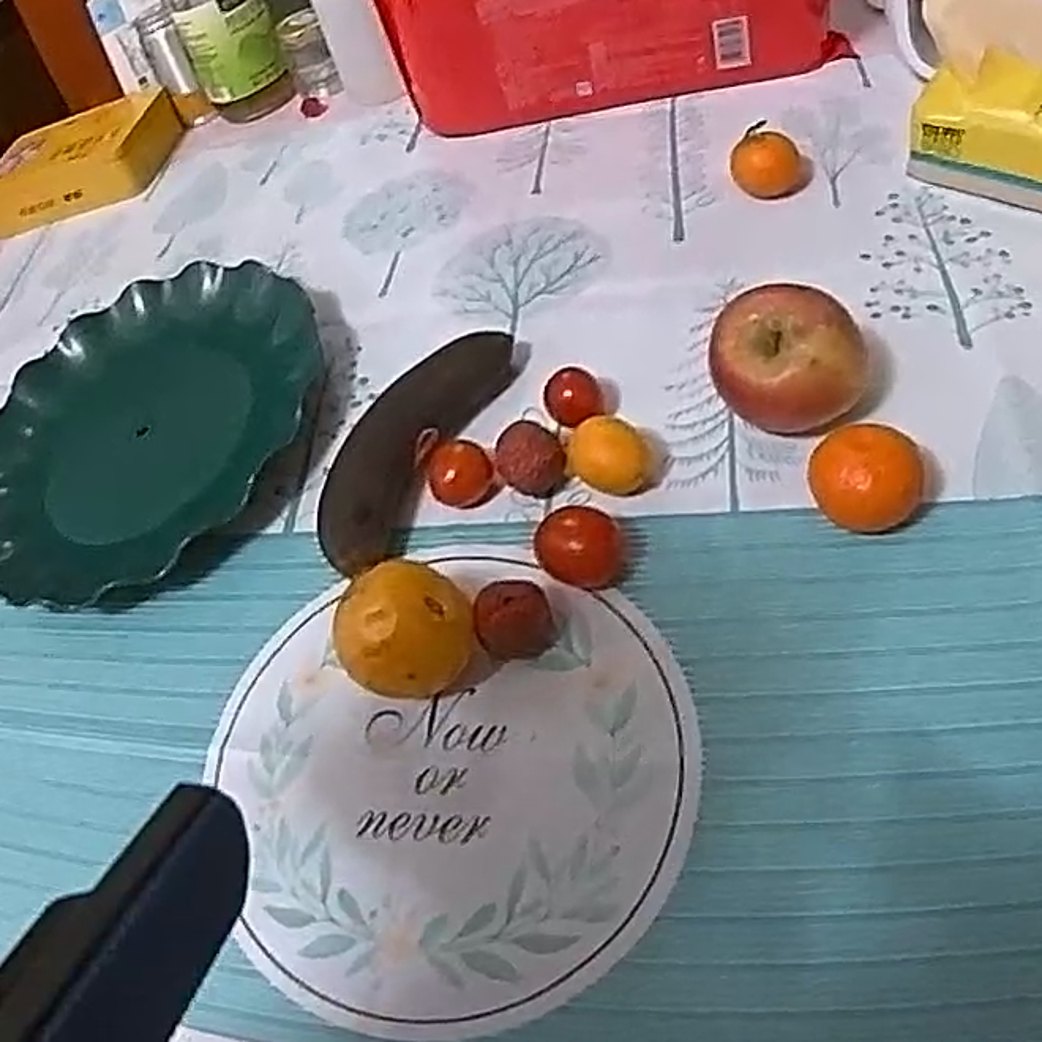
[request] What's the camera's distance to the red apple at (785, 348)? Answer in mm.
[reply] 388 millimetres, roughly.
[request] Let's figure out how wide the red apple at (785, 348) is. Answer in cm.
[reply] Approximately 6.6 centimetres.
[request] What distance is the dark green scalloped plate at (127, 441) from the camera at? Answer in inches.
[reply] Estimated at 19.1 inches.
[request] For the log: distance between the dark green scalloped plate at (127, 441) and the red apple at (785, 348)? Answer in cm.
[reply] 36.3 centimetres
